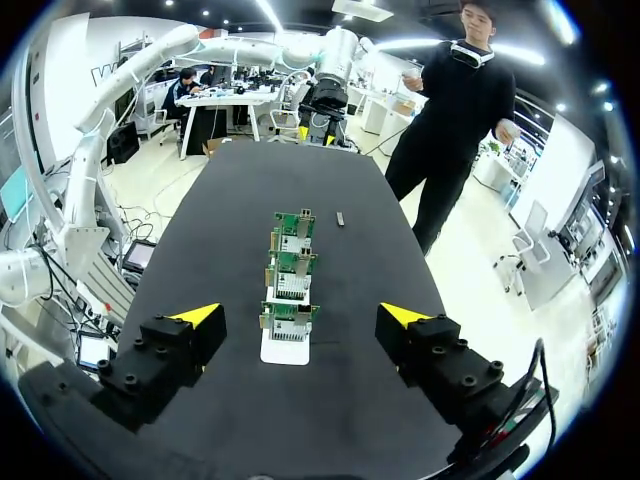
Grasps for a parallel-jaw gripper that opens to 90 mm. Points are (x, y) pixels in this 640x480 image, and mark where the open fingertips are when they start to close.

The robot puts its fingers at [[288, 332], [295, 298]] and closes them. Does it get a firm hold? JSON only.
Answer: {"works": true}

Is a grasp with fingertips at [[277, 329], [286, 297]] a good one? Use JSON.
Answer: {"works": true}

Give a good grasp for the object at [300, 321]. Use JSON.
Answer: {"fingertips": [[255, 307], [322, 319]]}

